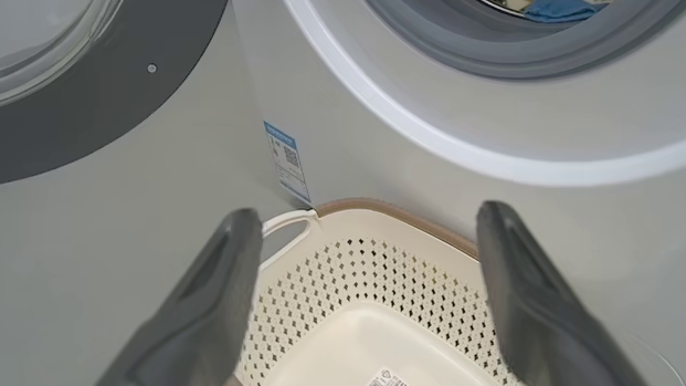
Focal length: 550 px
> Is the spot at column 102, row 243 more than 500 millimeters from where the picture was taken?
Yep
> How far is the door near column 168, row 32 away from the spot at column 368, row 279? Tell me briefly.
Estimated: 324 millimeters.
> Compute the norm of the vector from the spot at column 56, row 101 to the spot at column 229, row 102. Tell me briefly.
The distance is about 546 millimeters.
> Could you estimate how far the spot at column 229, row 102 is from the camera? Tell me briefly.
Looks like 989 millimeters.
